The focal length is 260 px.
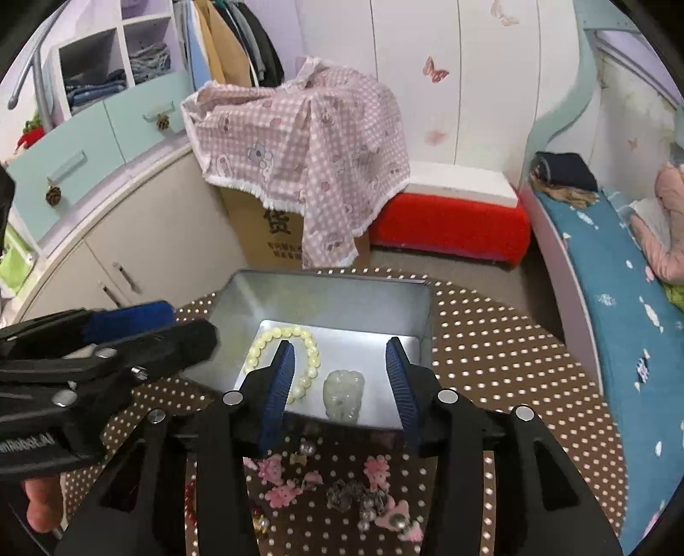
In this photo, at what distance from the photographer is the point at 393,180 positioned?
3.404ft

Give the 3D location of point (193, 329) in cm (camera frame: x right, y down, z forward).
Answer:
(-5.6, 1.7, 9.1)

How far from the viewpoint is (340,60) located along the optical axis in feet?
3.093

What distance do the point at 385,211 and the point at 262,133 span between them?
67.5cm

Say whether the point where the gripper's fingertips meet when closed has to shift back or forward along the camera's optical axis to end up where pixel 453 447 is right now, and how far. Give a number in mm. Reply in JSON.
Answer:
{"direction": "back", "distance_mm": 78}

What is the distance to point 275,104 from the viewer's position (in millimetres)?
553

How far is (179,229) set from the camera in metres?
0.729

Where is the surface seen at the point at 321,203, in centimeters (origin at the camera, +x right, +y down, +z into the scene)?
(-3.9, -20.5, 64.4)

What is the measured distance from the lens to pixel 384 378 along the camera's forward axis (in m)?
0.190

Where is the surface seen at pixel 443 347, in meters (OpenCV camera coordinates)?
(0.087, 0.052, 0.200)

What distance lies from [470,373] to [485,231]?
1066mm

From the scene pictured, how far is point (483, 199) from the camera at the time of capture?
97.3 centimetres

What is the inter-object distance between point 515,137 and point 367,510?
1.494 metres

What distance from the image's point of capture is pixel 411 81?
944mm

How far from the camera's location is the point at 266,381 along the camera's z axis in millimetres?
86

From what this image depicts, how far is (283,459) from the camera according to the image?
0.154 meters

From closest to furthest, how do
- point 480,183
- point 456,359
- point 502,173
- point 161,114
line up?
point 456,359, point 161,114, point 480,183, point 502,173

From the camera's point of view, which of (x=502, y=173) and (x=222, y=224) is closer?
(x=222, y=224)

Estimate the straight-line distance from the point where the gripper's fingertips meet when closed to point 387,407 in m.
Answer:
0.076

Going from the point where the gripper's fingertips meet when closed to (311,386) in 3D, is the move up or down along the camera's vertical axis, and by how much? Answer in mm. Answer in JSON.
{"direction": "down", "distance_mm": 41}

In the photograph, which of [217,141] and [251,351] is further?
[217,141]

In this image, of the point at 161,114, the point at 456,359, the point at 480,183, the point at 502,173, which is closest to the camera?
the point at 456,359

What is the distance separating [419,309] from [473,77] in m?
1.306

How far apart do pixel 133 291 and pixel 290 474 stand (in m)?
0.718

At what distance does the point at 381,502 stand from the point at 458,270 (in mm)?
1232

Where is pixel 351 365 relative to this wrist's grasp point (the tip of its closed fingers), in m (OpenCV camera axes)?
(0.010, 0.027, 0.072)

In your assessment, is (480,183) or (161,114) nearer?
(161,114)
